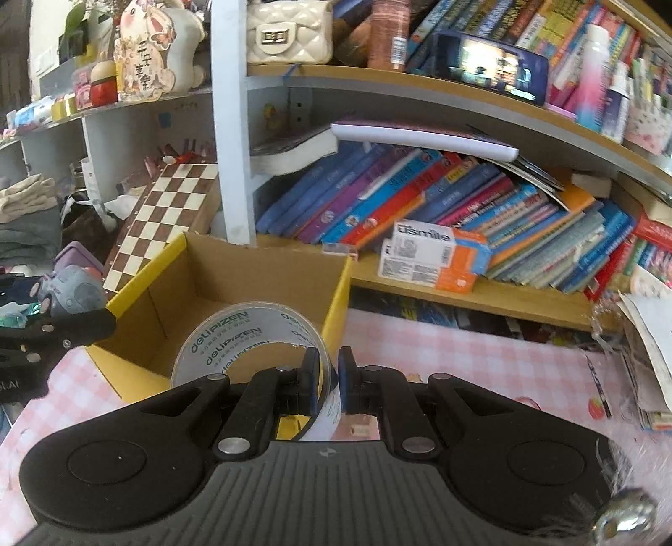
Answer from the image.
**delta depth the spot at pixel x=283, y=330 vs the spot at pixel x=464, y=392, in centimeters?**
~7.7 cm

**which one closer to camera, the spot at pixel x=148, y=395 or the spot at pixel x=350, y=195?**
the spot at pixel x=148, y=395

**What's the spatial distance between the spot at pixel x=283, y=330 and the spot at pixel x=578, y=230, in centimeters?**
~50.0 cm

